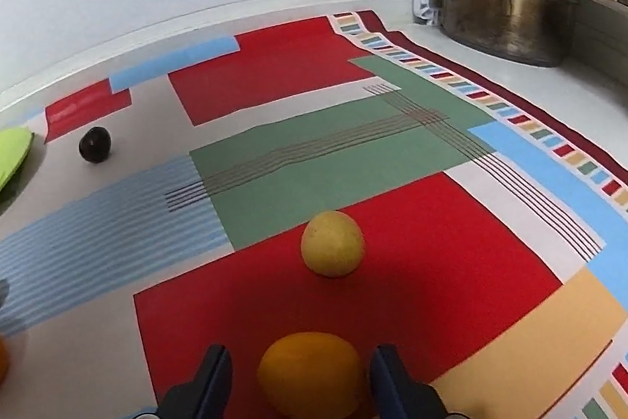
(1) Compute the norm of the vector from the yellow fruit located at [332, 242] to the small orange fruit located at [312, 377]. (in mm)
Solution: Approximately 61 mm.
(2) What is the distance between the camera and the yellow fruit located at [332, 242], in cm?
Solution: Roughly 15.3 cm from the viewpoint.
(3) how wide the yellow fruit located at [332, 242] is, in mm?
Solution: Best guess: 27 mm.
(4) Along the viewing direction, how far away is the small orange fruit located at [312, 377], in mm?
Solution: The depth is 111 mm.
